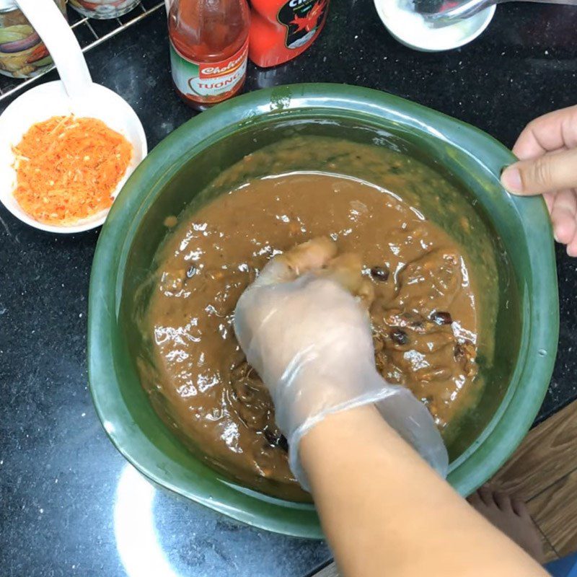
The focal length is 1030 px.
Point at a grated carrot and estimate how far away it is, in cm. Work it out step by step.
Location: (68, 168)
Edge pixels: (16, 200), (123, 136)
Size in the image = √((123 − 16)² + (200 − 136)²) = 125 px
Real size ≈ 10.4 cm
Depth = focal length × real size ÷ size in the image = 1030 × 10.4 ÷ 125 = 85.7 cm
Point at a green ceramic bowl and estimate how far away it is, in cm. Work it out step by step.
Location: (250, 135)
Edge pixels: (91, 304), (553, 254)
Size in the image = √((553 − 91)² + (304 − 254)²) = 465 px
Real size ≈ 34.1 cm
Depth = focal length × real size ÷ size in the image = 1030 × 34.1 ÷ 465 = 75.5 cm
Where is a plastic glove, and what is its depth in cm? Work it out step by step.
Location: (323, 351)
Edge pixels: (265, 267), (442, 474)
Size in the image = √((442 − 265)² + (474 − 267)²) = 272 px
Real size ≈ 19.3 cm
Depth = focal length × real size ÷ size in the image = 1030 × 19.3 ÷ 272 = 73.1 cm
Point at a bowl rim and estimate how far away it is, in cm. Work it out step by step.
Location: (264, 112)
Edge pixels: (91, 317), (552, 270)
Size in the image = √((552 − 91)² + (317 − 270)²) = 463 px
Real size ≈ 33.6 cm
Depth = focal length × real size ÷ size in the image = 1030 × 33.6 ÷ 463 = 74.7 cm
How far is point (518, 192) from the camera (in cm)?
76.1
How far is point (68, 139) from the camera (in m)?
0.870
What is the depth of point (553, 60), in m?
0.945
